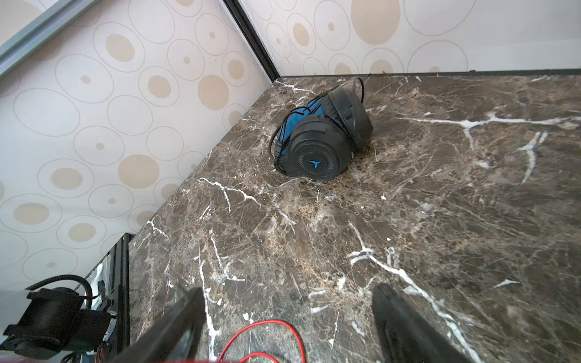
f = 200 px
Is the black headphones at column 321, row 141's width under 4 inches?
nope
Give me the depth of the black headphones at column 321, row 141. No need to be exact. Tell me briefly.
About 11 inches from the camera.
